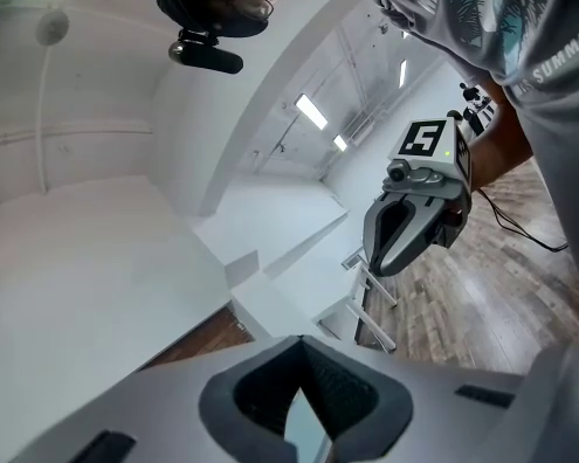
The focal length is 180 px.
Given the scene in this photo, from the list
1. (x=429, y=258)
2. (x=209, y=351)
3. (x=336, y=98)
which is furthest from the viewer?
(x=336, y=98)

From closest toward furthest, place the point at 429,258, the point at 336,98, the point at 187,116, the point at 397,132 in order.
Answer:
the point at 187,116 → the point at 429,258 → the point at 336,98 → the point at 397,132

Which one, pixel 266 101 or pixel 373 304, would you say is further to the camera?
pixel 373 304

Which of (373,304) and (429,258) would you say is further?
(373,304)

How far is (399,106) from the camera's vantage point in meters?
4.129

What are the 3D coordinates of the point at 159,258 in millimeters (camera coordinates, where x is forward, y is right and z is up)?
(1122, -946, -179)

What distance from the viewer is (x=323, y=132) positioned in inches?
160.47

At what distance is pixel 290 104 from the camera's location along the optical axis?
2534 mm

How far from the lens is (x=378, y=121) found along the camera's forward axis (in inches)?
181.96

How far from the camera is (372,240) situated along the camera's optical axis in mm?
197

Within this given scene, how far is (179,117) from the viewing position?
119.9 centimetres

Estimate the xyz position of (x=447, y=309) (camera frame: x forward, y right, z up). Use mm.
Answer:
(1109, 1363, -639)

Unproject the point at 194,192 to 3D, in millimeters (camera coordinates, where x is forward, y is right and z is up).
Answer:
(1327, -753, 323)

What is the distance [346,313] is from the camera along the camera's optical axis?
2.109 meters

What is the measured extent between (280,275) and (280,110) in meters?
2.406

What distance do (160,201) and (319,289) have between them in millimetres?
2044

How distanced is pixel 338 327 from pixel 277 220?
161.9 cm

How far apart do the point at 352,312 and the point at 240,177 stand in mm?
2672

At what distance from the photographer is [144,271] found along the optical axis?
0.987m

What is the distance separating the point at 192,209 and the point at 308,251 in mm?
1748

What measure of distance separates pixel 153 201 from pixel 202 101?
976 mm

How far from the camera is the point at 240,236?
1.484 metres

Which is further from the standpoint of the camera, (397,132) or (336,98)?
(397,132)
